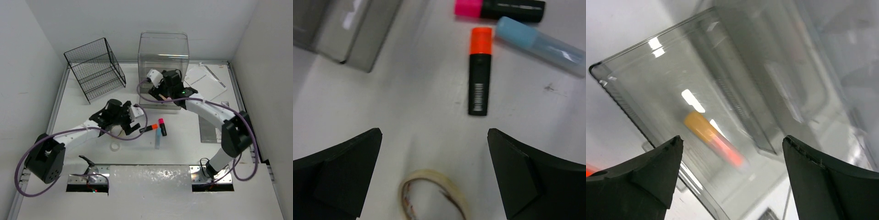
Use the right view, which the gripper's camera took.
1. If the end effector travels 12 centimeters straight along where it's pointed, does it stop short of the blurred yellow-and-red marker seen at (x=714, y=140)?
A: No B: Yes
A
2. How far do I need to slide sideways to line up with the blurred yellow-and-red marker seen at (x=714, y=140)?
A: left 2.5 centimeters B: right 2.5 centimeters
A
